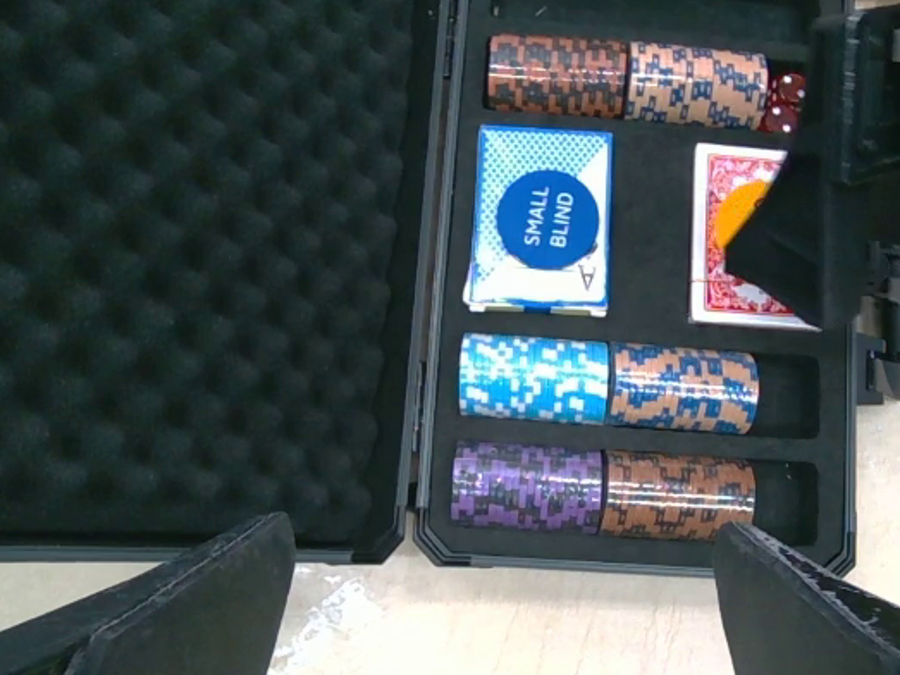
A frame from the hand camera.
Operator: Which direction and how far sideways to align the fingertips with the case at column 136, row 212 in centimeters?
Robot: Left: 14.5 centimeters
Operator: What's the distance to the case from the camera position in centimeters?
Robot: About 27.8 centimeters
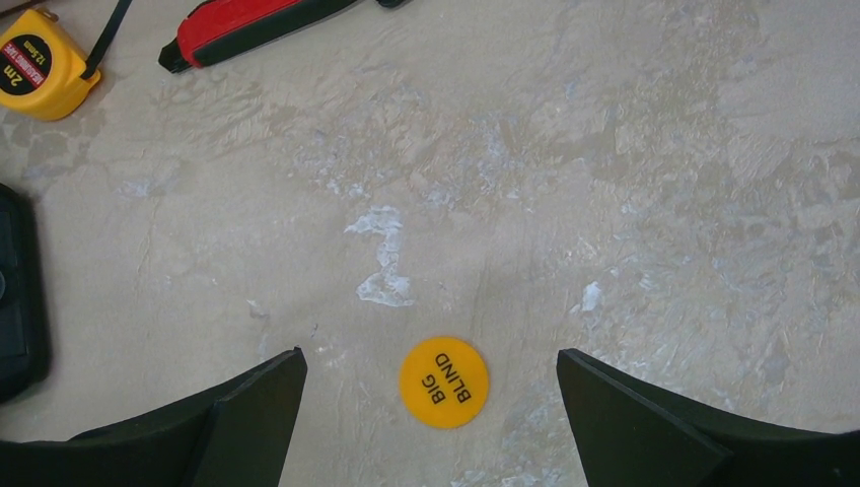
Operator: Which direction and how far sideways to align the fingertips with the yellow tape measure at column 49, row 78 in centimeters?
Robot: Left: 23.3 centimeters
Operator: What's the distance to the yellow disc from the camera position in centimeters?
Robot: About 24.0 centimeters
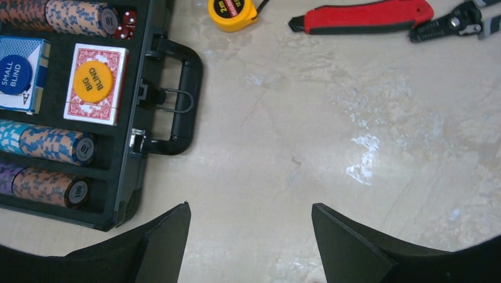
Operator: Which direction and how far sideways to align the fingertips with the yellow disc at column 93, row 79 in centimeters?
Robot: Left: 18.1 centimeters
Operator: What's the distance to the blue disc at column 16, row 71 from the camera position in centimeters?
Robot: About 30.2 centimeters
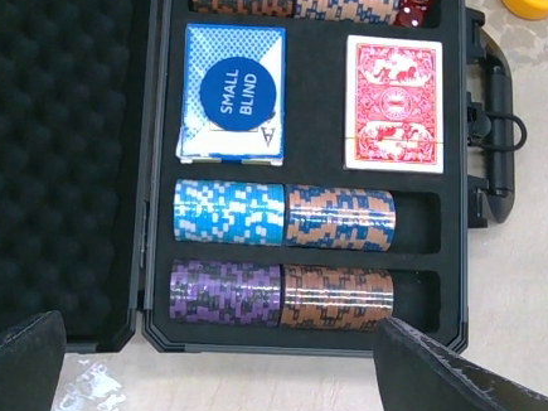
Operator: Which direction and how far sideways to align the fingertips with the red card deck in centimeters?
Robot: Right: 10.6 centimeters
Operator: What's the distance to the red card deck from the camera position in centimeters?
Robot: About 35.6 centimeters
